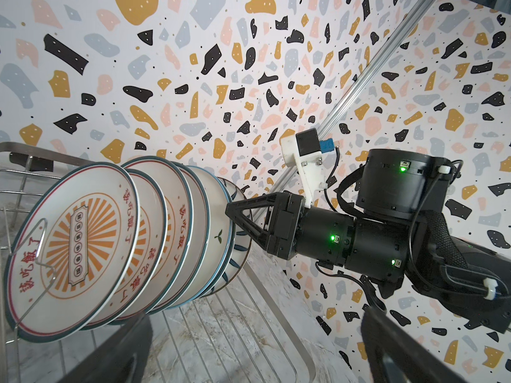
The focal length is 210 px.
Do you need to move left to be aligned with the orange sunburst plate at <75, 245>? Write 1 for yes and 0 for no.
1

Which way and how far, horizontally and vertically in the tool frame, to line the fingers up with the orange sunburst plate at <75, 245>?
Left by 20.4cm / down by 6.3cm

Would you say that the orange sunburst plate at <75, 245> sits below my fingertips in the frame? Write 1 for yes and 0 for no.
0

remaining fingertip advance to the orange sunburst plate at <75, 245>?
Approximately 14.0cm

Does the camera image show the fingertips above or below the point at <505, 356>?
Above

